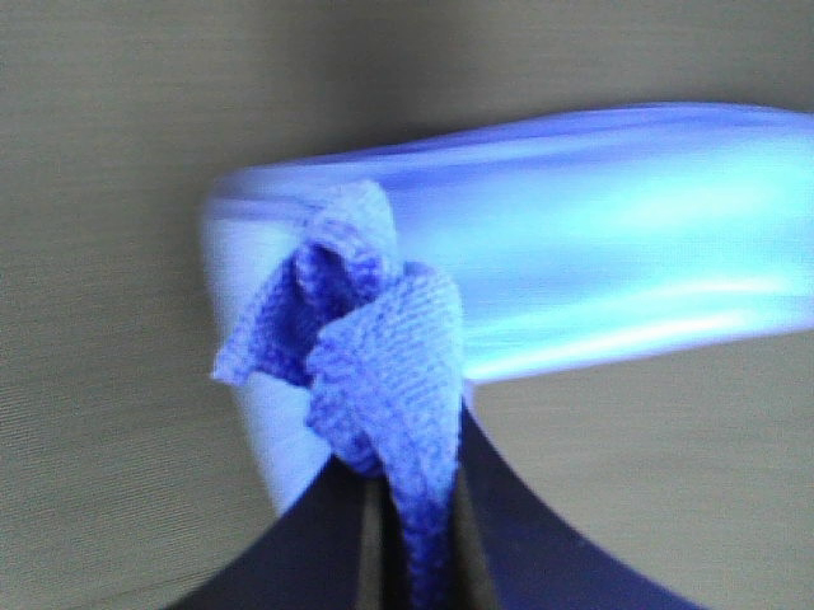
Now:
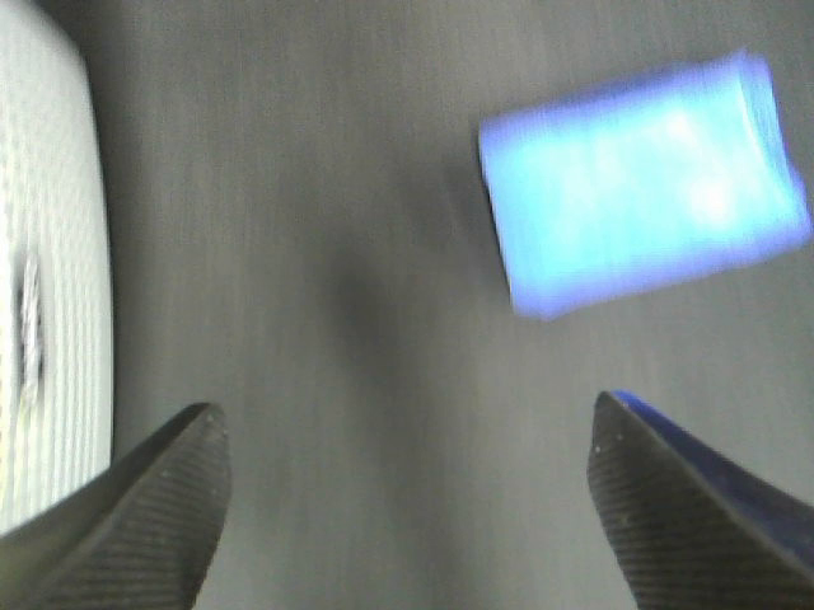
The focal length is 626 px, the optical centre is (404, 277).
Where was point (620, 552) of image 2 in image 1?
on the gripper
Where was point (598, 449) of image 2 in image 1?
on the gripper
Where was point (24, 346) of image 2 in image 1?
out of view
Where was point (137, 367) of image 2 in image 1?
out of view
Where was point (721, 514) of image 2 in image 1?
on the gripper
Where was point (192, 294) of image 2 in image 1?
out of view
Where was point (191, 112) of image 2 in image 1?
out of view
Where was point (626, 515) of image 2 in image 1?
on the gripper
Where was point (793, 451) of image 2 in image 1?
out of view
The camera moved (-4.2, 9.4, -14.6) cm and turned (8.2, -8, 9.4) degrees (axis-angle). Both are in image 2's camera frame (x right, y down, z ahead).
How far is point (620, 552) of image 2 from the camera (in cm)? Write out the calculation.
Same point in image 1: it moves with the camera, so can't triangulate
Depth ~ 11.0 cm
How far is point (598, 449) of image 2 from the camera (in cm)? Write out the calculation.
Same point in image 1: it moves with the camera, so can't triangulate
Depth ~ 11.7 cm
